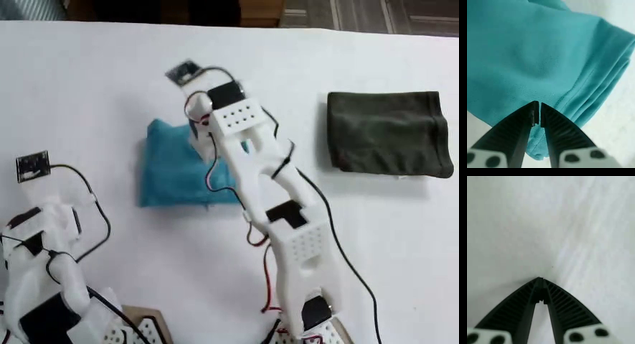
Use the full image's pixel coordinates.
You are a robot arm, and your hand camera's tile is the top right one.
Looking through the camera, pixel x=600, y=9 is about 155 millimetres away.
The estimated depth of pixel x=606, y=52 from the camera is 162 millimetres.
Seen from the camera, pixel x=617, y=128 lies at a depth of 194 millimetres.
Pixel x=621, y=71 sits 170 millimetres from the camera.
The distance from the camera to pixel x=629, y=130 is 195 millimetres.
